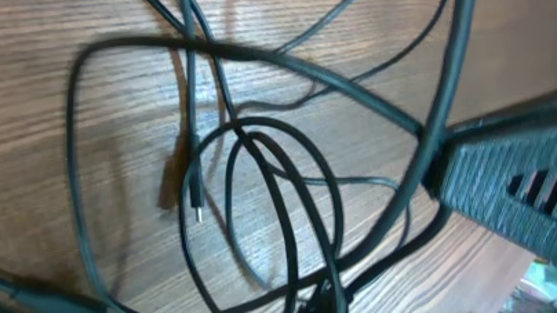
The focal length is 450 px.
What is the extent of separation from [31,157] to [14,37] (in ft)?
0.14

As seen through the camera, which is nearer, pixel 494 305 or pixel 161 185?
pixel 161 185

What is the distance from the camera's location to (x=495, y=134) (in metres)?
0.10

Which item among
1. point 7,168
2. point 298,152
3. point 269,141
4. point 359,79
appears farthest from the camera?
point 359,79

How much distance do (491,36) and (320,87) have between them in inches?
12.02

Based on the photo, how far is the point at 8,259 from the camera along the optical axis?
0.15 m

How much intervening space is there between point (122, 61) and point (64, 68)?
25 millimetres

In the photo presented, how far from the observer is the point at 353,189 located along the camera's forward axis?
12.83 inches

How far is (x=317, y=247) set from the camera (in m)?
0.30

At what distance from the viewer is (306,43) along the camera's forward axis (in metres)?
0.27

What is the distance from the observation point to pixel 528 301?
2.31 metres

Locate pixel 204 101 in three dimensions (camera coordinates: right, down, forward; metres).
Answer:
(-0.036, -0.027, 0.217)

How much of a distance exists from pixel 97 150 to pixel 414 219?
0.31m

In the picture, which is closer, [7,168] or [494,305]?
[7,168]

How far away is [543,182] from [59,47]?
0.525 ft

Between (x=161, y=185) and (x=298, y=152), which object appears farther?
(x=298, y=152)

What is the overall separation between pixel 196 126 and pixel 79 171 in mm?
62

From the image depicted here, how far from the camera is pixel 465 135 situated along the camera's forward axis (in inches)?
4.22

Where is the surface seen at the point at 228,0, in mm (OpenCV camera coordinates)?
(-25, -76, 223)

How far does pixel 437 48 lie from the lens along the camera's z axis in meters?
0.40

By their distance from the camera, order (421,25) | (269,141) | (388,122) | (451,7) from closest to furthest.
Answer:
(269,141) → (388,122) → (421,25) → (451,7)

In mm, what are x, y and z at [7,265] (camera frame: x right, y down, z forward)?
(-99, 40, 153)

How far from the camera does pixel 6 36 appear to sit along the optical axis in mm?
149
